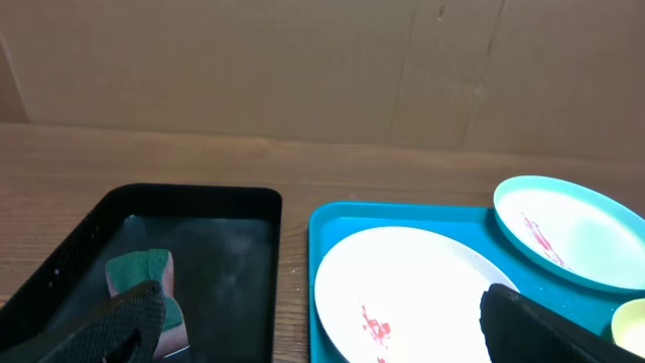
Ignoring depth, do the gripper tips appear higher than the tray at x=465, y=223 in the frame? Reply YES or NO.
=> NO.
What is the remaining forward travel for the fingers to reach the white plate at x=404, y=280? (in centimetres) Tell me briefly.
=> Close to 17.4 cm.
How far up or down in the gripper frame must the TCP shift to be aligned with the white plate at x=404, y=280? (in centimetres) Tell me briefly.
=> Go 15.5 cm down.
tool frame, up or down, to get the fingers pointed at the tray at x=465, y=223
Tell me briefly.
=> Go down.
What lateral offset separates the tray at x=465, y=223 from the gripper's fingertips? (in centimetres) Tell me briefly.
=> Maybe 18.0 cm right.
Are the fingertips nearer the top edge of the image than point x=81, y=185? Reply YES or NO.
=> NO.
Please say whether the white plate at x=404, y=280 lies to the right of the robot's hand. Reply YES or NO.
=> YES.
